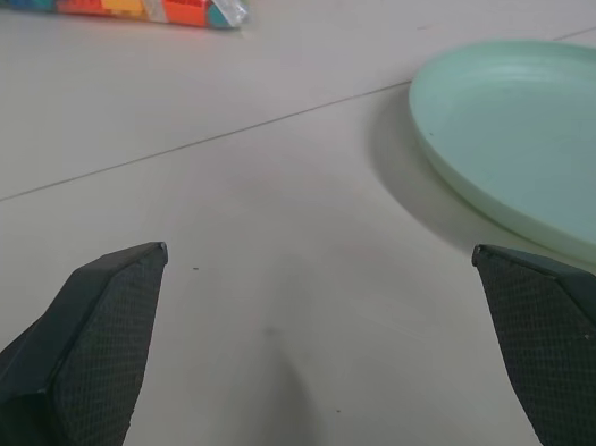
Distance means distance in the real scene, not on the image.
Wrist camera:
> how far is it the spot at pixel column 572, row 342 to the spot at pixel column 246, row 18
around 351 mm
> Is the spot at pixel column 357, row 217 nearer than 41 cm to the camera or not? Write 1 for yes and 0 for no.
1
